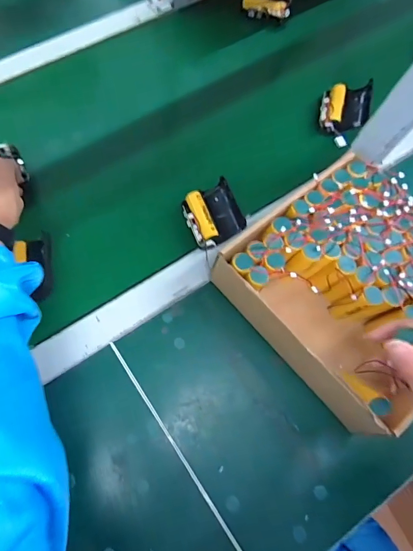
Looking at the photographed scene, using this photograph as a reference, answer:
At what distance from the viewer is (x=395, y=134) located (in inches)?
19.13

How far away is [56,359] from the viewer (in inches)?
15.75

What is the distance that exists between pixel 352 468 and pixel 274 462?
83 millimetres

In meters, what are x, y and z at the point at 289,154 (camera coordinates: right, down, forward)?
(0.123, -0.191, 0.633)

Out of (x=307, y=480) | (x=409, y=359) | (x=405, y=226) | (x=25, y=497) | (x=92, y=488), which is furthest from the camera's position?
(x=405, y=226)

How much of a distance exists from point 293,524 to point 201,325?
0.727 feet

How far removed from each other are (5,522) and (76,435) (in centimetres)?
18.3

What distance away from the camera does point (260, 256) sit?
41.9 cm

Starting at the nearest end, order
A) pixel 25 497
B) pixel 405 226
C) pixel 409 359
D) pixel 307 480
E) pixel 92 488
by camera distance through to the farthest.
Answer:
pixel 25 497 < pixel 409 359 < pixel 92 488 < pixel 307 480 < pixel 405 226

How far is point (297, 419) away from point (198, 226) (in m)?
0.253

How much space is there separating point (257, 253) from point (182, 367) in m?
0.156

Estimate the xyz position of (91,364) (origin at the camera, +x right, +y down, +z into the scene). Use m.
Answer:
(-0.136, 0.105, 0.411)

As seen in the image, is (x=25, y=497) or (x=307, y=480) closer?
(x=25, y=497)

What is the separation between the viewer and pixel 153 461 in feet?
1.297

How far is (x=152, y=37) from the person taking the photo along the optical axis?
0.680 m

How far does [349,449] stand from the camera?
43.6 cm

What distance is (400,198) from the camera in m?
0.477

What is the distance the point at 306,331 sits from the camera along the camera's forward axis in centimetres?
48.5

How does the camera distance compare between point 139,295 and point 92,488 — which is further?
point 139,295

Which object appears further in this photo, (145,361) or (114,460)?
(145,361)

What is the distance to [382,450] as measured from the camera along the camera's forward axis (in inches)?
17.11

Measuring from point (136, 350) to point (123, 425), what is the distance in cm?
8.3

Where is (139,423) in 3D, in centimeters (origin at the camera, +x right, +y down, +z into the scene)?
(-7.9, 16.7, 40.6)
